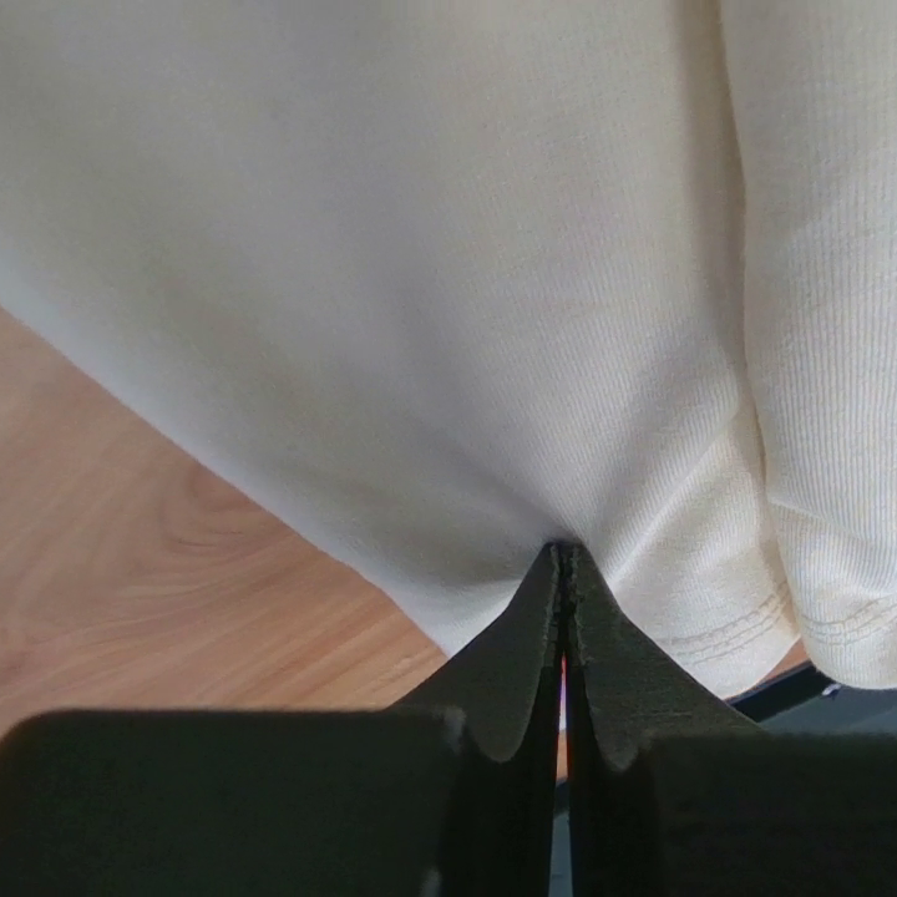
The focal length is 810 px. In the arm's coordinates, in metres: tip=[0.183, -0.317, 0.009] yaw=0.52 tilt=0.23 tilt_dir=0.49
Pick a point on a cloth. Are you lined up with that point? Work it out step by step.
Cloth: at (470, 280)
Spot straight below the gripper: (562, 553)
Offset right in the picture ≈ -0.011 m
Offset up in the picture ≈ 0.065 m
Picture right, in the arm's axes = (cos(yaw), sin(yaw)) = (cos(0.52), sin(0.52)) = (0.868, 0.497)
Picture up, in the arm's axes = (-sin(yaw), cos(yaw)) = (-0.497, 0.868)
Move = offset right · picture right + offset up · picture up = -0.011 · (0.868, 0.497) + 0.065 · (-0.497, 0.868) = (-0.042, 0.051) m
New position = tip + move = (0.183, -0.317) + (-0.042, 0.051) = (0.141, -0.266) m
Distance to move = √((-0.042)² + 0.051²) = 0.066 m
Lined up (within 0.02 m)? 0.066 ≥ 0.02, so no
